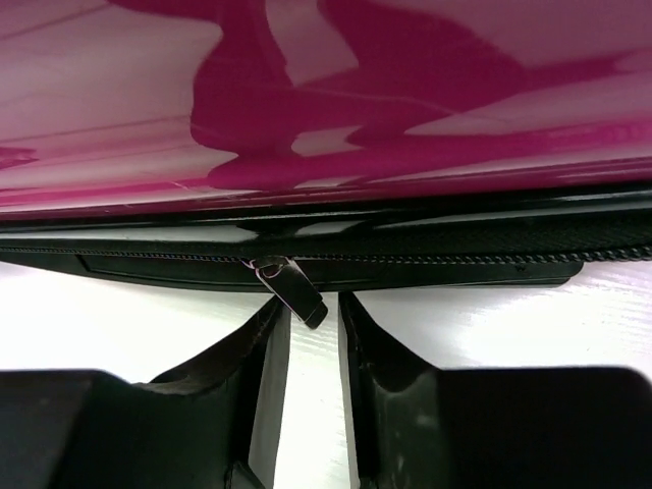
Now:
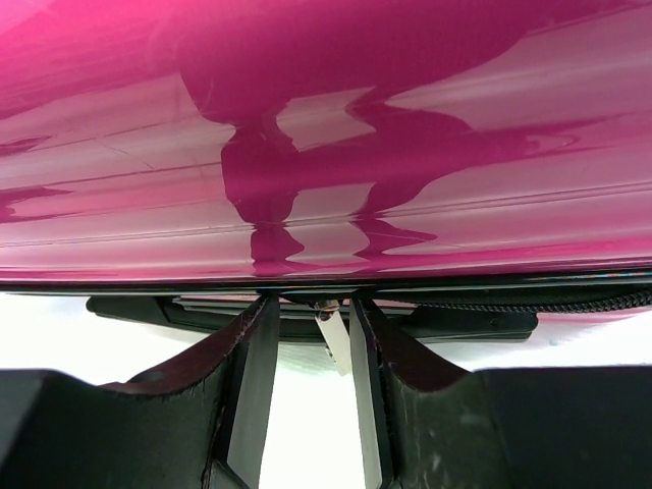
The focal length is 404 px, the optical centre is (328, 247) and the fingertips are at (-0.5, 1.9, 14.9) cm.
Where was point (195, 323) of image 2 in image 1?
[120, 271]
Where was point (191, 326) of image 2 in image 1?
[115, 275]
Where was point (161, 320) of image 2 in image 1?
[76, 268]
